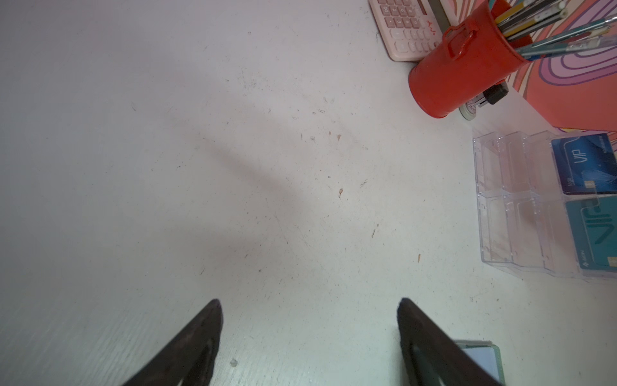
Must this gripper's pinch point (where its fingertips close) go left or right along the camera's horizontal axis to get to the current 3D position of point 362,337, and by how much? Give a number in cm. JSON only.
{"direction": "right", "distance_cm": 5.0}

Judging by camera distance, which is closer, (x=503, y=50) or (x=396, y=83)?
(x=503, y=50)

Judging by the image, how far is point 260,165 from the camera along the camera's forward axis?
208mm

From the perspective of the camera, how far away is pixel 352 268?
0.218 m

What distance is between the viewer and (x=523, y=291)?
0.323m

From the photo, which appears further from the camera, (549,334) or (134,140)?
(549,334)

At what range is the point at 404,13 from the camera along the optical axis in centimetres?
35.4

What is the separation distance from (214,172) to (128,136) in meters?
0.068

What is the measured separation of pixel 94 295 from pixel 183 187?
0.274 ft

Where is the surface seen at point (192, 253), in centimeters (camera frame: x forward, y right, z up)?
(16.7, -9.2, -4.6)

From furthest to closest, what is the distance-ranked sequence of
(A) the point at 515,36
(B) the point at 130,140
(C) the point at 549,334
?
(C) the point at 549,334 → (A) the point at 515,36 → (B) the point at 130,140

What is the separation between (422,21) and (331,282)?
1.371ft

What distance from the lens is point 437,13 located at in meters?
0.382

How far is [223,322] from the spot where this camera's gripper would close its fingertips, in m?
0.105

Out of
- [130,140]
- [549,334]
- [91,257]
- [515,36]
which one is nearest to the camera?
[91,257]

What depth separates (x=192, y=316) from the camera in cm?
15.7

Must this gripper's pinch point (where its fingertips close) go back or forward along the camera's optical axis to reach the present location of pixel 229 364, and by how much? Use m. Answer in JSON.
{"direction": "forward", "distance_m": 0.064}

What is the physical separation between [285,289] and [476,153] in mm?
380

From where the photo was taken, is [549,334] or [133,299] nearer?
[133,299]

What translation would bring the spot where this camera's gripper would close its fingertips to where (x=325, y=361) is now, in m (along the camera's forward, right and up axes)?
(0.091, 0.014, -0.087)

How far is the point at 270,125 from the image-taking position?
22.3 centimetres

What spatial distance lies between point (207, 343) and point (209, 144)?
0.154 metres

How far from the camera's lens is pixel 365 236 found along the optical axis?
0.235 metres

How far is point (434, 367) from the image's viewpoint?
2.70 inches

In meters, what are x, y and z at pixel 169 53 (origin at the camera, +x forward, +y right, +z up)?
(0.200, -0.132, 0.119)

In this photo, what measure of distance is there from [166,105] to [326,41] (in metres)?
0.215

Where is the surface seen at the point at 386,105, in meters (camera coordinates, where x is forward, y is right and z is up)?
(0.307, 0.108, 0.113)
